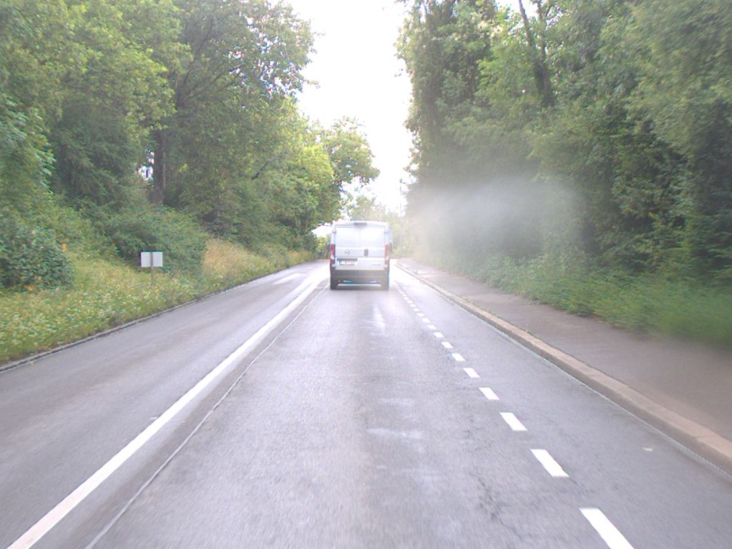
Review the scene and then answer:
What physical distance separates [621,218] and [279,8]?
1200 inches

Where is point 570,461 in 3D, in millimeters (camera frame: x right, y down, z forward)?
(1455, 1269, 8378)

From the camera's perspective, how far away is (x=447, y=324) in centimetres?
2270

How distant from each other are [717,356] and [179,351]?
8.17 metres

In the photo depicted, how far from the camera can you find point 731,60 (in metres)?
11.8

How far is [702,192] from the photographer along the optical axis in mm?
16728

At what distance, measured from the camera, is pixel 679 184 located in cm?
1784

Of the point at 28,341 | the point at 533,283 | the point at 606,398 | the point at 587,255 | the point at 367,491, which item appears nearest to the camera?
the point at 367,491

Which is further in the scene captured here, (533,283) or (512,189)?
(512,189)

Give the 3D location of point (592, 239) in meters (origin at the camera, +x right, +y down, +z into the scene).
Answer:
(4.98, -0.73, 25.83)

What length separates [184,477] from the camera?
7.83m

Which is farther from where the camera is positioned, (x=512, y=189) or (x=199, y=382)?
(x=512, y=189)

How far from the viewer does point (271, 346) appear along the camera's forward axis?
1800 centimetres

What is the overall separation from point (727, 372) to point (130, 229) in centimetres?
2710

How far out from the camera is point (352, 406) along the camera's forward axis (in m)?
11.2

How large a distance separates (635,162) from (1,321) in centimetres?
1059

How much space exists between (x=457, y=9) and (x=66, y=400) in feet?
112

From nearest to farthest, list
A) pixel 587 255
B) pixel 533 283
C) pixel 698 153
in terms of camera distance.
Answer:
pixel 698 153 → pixel 587 255 → pixel 533 283

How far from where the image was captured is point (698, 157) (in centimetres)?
1672

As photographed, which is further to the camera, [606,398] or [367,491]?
[606,398]

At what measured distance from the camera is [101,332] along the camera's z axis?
2302 cm

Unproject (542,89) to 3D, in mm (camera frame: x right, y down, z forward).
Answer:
(4680, -4695, 31124)

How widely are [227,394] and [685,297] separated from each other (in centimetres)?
779
